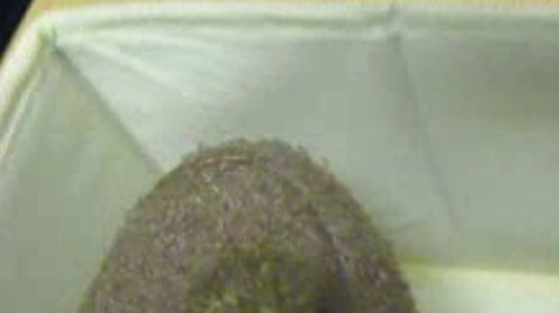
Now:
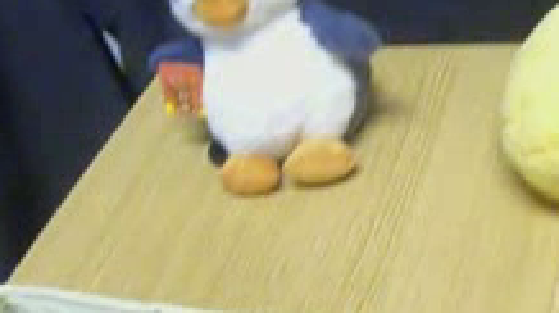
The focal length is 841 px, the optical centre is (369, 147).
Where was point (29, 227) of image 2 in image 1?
out of view
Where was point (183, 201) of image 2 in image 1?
out of view
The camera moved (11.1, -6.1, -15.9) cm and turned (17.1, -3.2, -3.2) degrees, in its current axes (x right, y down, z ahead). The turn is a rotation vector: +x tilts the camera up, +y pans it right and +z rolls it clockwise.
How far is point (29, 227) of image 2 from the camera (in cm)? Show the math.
In image 1: out of view, so can't triangulate
Estimated depth ≈ 104.3 cm
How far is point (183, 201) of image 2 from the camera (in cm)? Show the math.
In image 1: out of view, so can't triangulate
Estimated depth ≈ 67.0 cm
